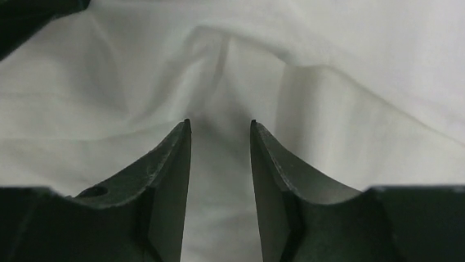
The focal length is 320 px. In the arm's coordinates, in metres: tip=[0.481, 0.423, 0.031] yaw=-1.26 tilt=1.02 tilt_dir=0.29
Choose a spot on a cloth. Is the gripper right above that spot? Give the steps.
Cloth: at (317, 13)
Spot straight below the gripper: (219, 130)
Gap right in the image ≈ 0.050 m
Gap up in the image ≈ 0.058 m
Image right, in the arm's axes = (cos(yaw), sin(yaw)) = (cos(-1.26), sin(-1.26)) = (0.306, -0.952)
Image up, in the arm's axes = (-sin(yaw), cos(yaw)) = (0.952, 0.306)
Move = gap right × image right + gap up × image up = 0.050 × (0.306, -0.952) + 0.058 × (0.952, 0.306) = (0.071, -0.030) m
New position = tip + move = (0.481, 0.423) + (0.071, -0.030) = (0.552, 0.393) m
Length of the move = √(0.071² + (-0.030)²) = 0.077 m
Lined up (within 0.02 m)? 0.077 ≥ 0.02, so no
